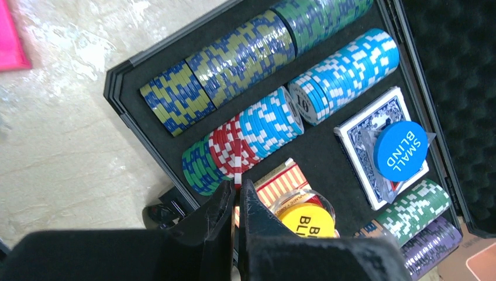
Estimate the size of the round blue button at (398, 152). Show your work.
Actual span ≈ 4.9 cm
Edges: (386, 178), (414, 122)
Span in the image = √((414 - 386)² + (178 - 122)²) = 63 px
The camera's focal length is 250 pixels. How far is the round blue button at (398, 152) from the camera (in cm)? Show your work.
Distance from the camera = focal length · actual span / span in the image = 250 · 4.9 / 63 = 19.4 cm
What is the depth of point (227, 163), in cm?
17.5
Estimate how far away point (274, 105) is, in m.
0.177
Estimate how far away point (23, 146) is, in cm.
19.8
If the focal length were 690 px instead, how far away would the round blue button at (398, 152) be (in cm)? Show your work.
Distance from the camera = focal length · actual span / span in the image = 690 · 4.9 / 63 = 53.7 cm
